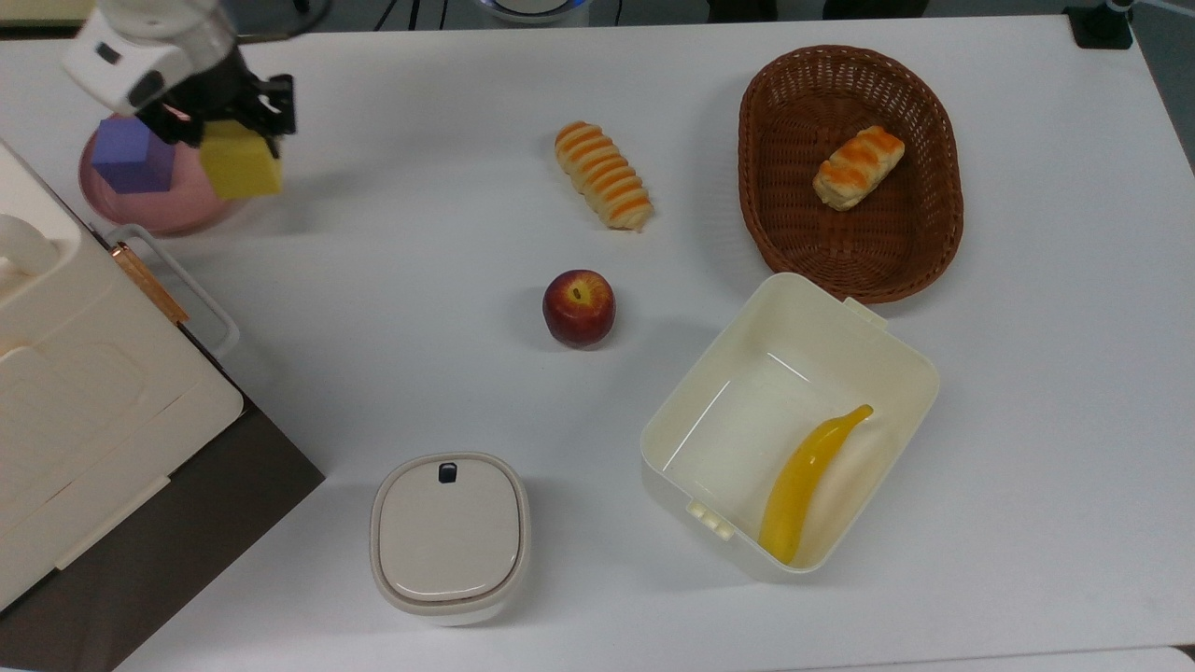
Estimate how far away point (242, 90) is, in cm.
73.3
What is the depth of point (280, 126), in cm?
78.9
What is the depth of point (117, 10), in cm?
59.4
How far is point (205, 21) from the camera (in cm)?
62.7
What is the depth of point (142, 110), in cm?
73.6
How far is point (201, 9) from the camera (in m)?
0.619
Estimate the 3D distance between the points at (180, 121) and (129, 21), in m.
0.195
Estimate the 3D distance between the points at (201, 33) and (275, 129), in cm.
17.3
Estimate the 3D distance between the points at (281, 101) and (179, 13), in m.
0.151
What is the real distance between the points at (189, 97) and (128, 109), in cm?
6.7
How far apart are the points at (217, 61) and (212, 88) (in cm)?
2.4
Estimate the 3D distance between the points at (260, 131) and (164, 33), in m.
0.178
